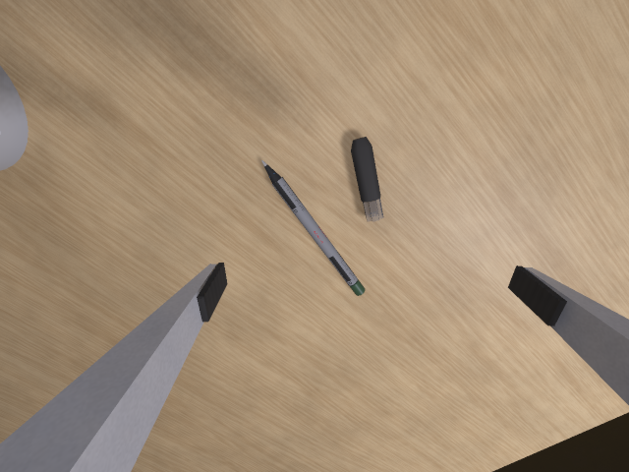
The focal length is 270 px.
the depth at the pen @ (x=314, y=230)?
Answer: Estimated at 0.193 m.
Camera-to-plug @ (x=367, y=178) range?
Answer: It's about 0.174 m away.
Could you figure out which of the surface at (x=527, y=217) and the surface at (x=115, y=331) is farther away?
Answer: That would be the surface at (x=115, y=331).
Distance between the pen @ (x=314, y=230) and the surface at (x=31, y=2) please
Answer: Roughly 0.208 m in a straight line.
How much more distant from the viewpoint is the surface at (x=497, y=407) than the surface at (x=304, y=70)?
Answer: The surface at (x=497, y=407) sits 0.117 m further back.
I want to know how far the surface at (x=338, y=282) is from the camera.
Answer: About 0.221 m from the camera.
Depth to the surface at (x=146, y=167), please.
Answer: Looks like 0.187 m.
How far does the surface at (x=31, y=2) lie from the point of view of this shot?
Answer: I'd estimate 0.151 m.
